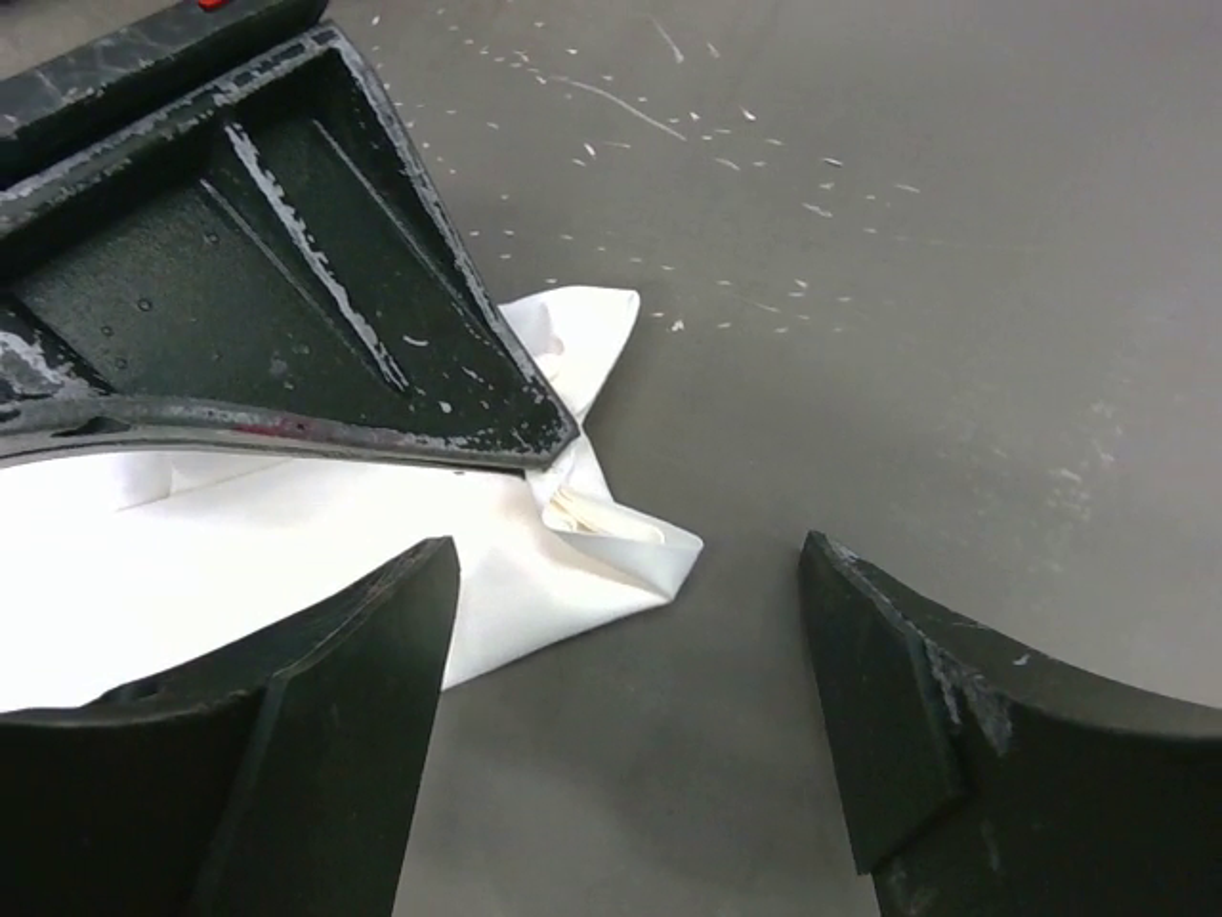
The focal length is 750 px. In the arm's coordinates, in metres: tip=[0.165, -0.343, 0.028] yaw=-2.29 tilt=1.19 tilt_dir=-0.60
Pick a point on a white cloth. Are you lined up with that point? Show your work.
White cloth: at (235, 543)
Spot straight below the gripper: (629, 557)
Error right in the image ~ -0.109 m
Error up in the image ~ 0.011 m
Image right, in the arm's axes = (cos(yaw), sin(yaw)) = (cos(-2.29), sin(-2.29)) = (-0.659, -0.752)
Image up, in the arm's axes = (-sin(yaw), cos(yaw)) = (0.752, -0.659)
Move = error right * image right + error up * image up = -0.109 * (-0.659, -0.752) + 0.011 * (0.752, -0.659) = (0.080, 0.075) m
Target = tip + move = (0.165, -0.343) + (0.080, 0.075) = (0.245, -0.268) m
Distance to move = sqrt(0.080**2 + 0.075**2) = 0.110 m
Lined up (within 0.02 m)? 0.110 >= 0.02, so no
